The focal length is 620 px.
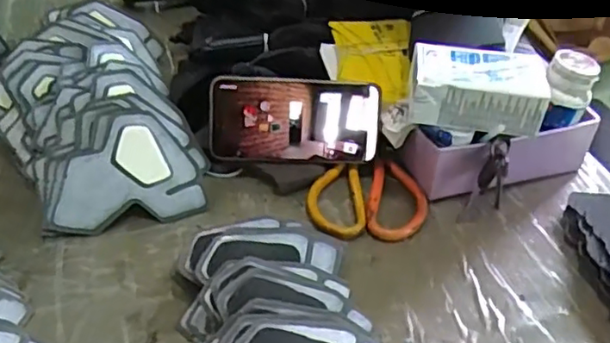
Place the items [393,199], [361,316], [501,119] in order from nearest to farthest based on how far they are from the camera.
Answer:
[361,316] → [501,119] → [393,199]

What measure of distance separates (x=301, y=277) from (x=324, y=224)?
3.75 inches

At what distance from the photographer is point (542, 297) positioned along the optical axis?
1.586 ft

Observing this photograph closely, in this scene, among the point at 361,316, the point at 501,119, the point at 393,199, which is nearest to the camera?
the point at 361,316

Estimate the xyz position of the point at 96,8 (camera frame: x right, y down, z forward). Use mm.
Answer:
(-238, -186, 702)

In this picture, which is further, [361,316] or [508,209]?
[508,209]

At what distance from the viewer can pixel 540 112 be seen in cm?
49.5

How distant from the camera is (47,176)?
53.8 centimetres

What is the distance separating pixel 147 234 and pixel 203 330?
12.0 cm

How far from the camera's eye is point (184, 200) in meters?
0.550

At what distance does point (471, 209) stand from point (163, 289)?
279 mm

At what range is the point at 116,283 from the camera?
48.8 cm

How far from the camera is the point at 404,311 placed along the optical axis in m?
0.471

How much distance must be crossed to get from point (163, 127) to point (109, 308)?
0.170m

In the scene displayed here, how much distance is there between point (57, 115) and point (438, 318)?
380 millimetres

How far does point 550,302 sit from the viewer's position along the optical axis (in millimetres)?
479

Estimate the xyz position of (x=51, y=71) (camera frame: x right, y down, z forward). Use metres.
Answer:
(-0.246, -0.097, 0.597)

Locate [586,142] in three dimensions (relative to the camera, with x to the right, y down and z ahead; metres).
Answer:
(0.264, -0.027, 0.579)

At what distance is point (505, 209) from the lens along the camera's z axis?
559mm

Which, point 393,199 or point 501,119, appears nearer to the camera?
point 501,119

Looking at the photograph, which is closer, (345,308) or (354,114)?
(345,308)

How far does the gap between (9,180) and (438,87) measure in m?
0.399

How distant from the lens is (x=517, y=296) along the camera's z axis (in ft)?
1.589
